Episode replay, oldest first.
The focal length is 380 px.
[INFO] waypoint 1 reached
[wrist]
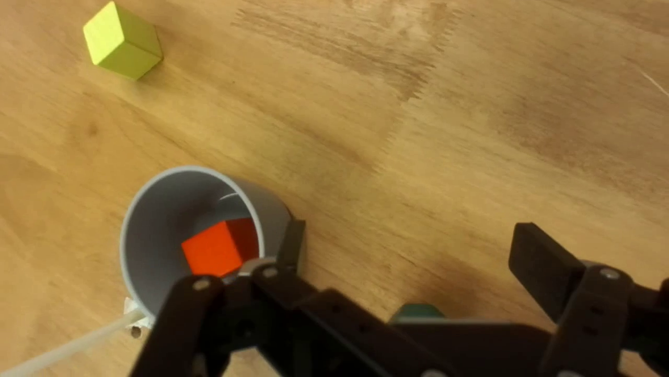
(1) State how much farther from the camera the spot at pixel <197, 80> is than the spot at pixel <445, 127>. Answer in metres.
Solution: 0.047m
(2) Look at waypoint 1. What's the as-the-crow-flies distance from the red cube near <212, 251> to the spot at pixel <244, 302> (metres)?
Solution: 0.115m
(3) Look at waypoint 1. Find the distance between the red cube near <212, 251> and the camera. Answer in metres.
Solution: 0.216m
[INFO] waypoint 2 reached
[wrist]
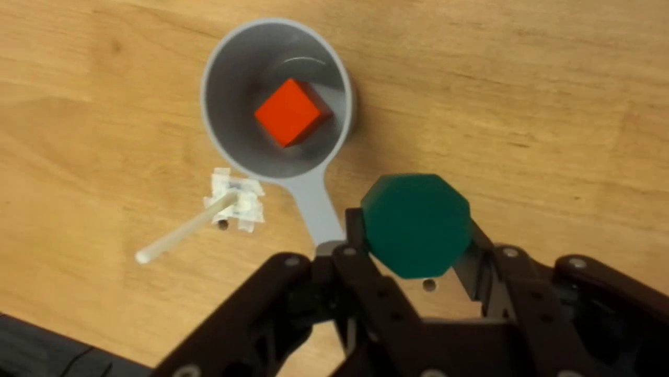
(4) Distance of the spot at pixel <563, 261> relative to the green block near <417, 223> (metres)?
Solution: 0.049m
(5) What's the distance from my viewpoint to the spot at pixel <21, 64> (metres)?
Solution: 0.305m
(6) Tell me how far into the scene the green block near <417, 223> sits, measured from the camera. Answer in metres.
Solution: 0.146m
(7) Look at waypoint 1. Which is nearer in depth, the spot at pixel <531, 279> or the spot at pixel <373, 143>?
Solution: the spot at pixel <531, 279>
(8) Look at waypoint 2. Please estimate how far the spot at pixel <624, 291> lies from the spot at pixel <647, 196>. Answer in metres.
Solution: 0.165m
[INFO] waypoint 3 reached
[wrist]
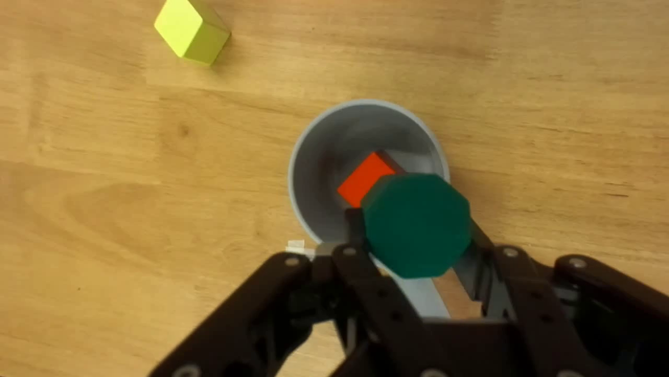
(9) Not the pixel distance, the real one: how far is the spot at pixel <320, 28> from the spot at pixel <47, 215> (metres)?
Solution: 0.285m
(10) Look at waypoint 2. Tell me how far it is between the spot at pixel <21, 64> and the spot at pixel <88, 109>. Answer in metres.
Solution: 0.068m
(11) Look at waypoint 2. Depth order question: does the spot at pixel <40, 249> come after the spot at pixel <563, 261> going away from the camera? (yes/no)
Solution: yes
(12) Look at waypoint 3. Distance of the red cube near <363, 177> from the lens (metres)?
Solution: 0.224m
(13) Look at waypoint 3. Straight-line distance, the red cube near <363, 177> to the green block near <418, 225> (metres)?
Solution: 0.082m
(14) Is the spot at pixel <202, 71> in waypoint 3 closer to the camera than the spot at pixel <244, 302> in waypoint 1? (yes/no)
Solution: no
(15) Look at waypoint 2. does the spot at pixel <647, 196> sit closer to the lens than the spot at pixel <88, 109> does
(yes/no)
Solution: yes
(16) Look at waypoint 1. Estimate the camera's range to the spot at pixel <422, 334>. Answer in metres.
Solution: 0.089m
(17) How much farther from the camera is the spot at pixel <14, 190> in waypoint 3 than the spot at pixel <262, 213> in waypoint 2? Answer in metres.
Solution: 0.054m
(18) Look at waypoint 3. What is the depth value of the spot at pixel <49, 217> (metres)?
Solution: 0.334m
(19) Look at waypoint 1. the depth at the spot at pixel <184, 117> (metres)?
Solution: 0.265m
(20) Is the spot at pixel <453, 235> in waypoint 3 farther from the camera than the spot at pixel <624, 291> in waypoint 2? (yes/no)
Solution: yes
